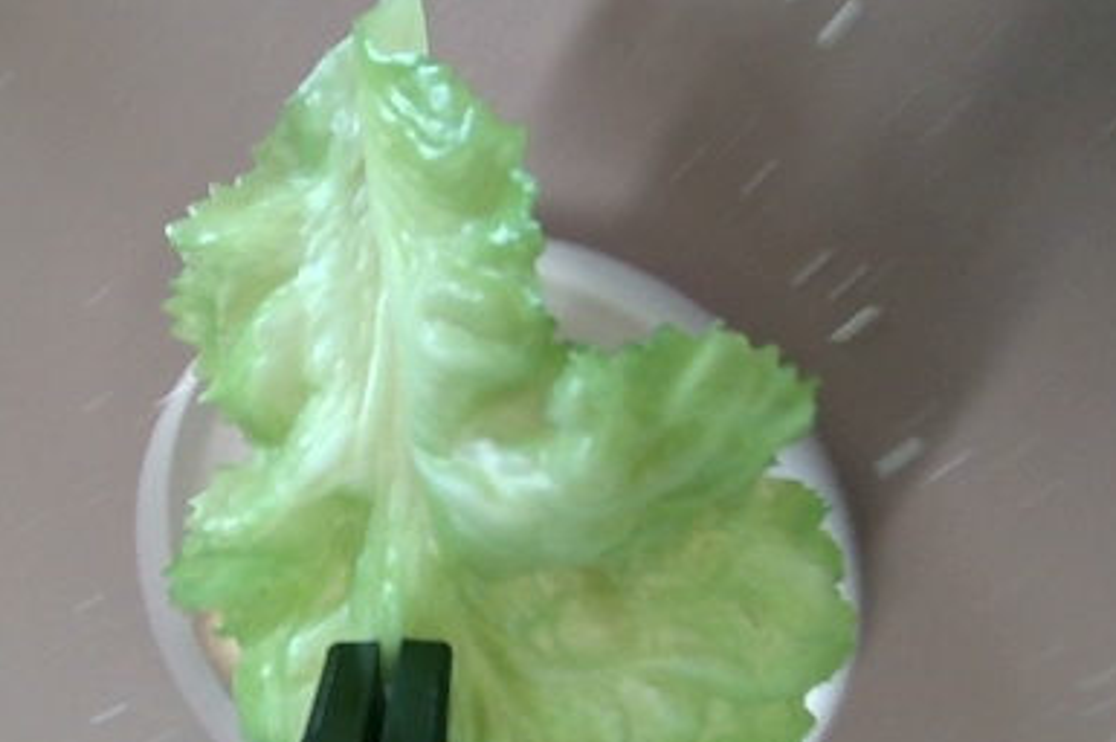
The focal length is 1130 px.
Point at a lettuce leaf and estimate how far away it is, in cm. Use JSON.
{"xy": [502, 488], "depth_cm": 15.9}
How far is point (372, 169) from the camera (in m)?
0.169
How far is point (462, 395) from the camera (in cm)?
16.2
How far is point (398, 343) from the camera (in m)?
0.167
